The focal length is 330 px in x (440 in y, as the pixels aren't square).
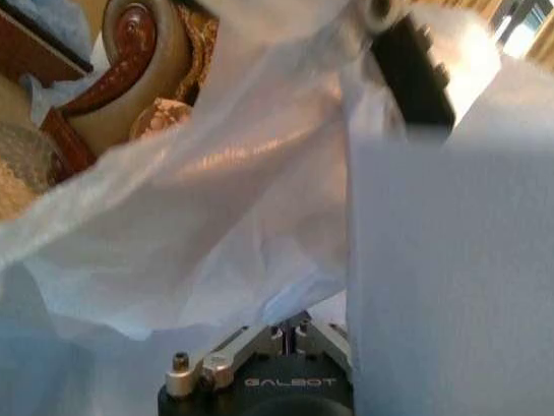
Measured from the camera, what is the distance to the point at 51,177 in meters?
1.076

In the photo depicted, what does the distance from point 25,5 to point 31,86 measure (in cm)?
23.8

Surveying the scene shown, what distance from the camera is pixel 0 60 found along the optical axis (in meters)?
1.248

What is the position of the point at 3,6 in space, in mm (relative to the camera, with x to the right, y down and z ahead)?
(-1030, -569, 1190)

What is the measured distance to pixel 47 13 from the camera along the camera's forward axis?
1.348m

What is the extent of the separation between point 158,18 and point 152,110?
0.238 metres

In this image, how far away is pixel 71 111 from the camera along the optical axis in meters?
1.025

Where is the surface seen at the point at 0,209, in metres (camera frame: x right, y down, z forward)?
(-0.705, 0.002, 0.804)

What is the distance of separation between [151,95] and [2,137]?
501 millimetres

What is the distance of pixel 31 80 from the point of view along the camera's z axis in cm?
132.5

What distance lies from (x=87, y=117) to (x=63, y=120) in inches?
3.27

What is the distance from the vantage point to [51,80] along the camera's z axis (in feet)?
4.613

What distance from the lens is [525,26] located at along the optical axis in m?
2.275

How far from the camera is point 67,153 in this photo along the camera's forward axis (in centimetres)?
100.1

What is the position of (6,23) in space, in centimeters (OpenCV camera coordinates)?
(-103.0, -52.6, 120.4)

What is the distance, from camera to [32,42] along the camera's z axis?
1.287 m
